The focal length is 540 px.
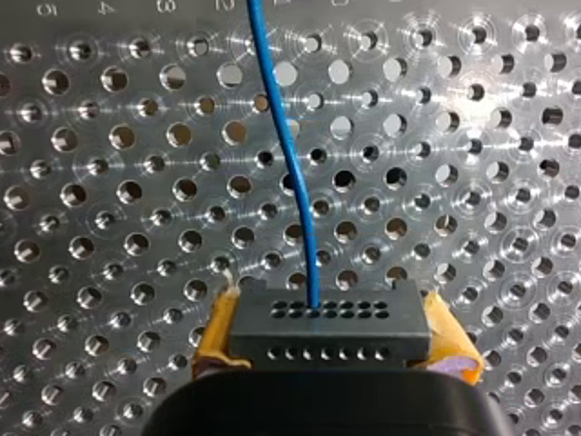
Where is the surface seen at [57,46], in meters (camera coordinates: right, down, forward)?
(-0.080, -0.059, 0.196)

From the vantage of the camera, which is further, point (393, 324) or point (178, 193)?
point (178, 193)

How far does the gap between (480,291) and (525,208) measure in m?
0.038

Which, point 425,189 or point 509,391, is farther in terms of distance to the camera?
point 509,391

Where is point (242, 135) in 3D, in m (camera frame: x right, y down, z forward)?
(-0.018, -0.031, 0.206)

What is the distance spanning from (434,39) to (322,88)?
1.75 inches

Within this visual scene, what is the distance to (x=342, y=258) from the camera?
21.6 cm

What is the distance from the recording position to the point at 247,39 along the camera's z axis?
19.7 cm

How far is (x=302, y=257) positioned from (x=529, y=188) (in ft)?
0.307

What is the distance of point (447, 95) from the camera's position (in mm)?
202

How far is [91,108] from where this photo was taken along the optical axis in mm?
201

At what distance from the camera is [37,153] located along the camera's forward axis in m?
0.204

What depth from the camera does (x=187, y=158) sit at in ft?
0.674

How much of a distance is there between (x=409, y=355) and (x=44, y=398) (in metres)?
0.172

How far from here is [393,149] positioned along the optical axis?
0.679 ft

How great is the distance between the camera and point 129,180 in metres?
0.207

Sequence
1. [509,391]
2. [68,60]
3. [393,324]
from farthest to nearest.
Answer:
[509,391], [68,60], [393,324]

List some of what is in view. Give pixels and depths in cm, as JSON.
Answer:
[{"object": "perforated metal table", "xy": [571, 182], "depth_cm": 21.2}, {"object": "dark grey rectangular connector", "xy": [331, 329], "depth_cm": 11.6}]
